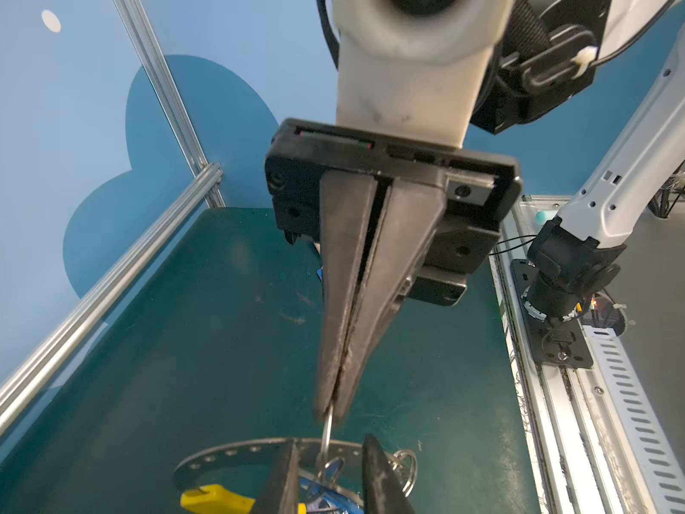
Prompt: How do the spot at (304, 59) and the spot at (633, 337) compare, which is closer to the camera?
A) the spot at (633, 337)
B) the spot at (304, 59)
Response: A) the spot at (633, 337)

Prompt: Camera distance of the spot at (579, 362)?
A) 401 mm
B) 172 mm
C) 262 mm
Response: A) 401 mm

Prompt: What's the camera depth reading for the spot at (73, 316)?
A) 899 mm
B) 444 mm
C) 220 mm
Response: B) 444 mm

Prompt: For my depth test, please say which of the spot at (634, 404) and the spot at (395, 287) is the farther object.
A) the spot at (395, 287)
B) the spot at (634, 404)
Response: B) the spot at (634, 404)

Prompt: how far away is the spot at (504, 489) from the camera in this shot
A) 523 mm
B) 870 mm
C) 189 mm
D) 314 mm
Response: D) 314 mm

